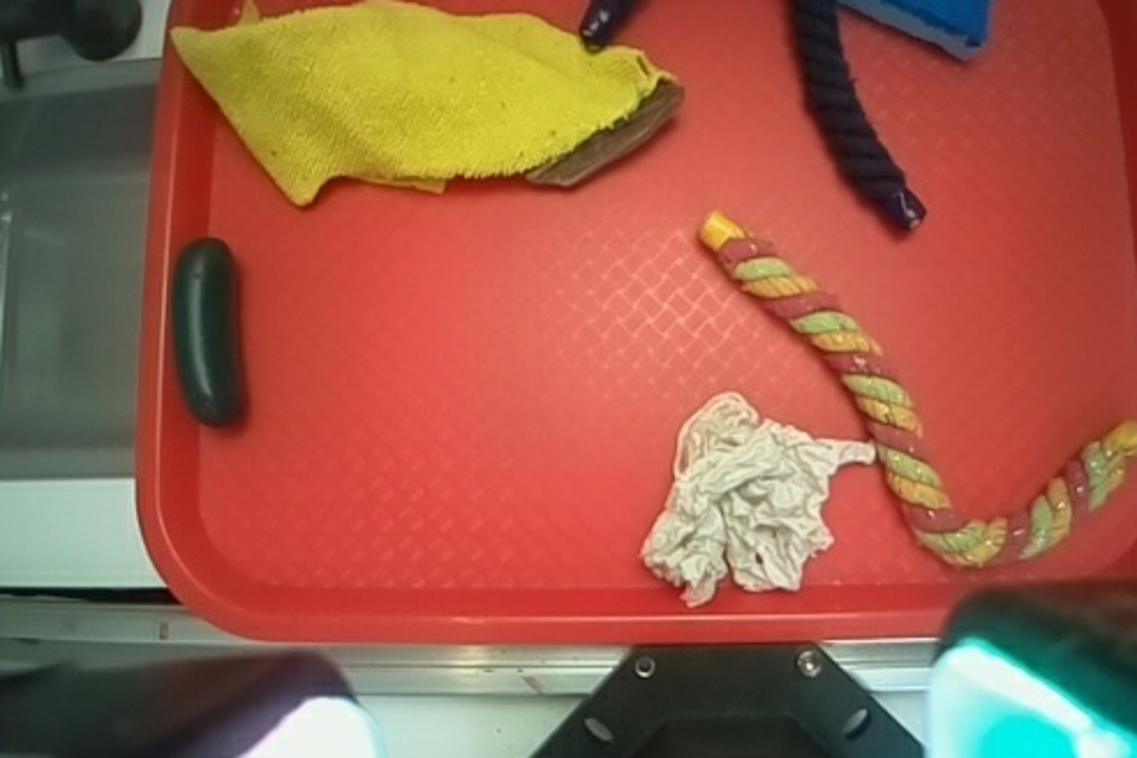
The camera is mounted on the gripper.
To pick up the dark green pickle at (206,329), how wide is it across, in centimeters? I'd put it at 2.1 centimeters.
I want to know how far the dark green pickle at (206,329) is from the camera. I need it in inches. Depth: 10.5 inches.
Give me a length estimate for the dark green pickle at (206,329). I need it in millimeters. It's 67 millimeters long.
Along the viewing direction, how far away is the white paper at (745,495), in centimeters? The depth is 25.6 centimeters.
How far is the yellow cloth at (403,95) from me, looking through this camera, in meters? It's roughly 0.266 meters from the lens.
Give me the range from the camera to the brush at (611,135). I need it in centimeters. Maybe 27.8 centimeters.
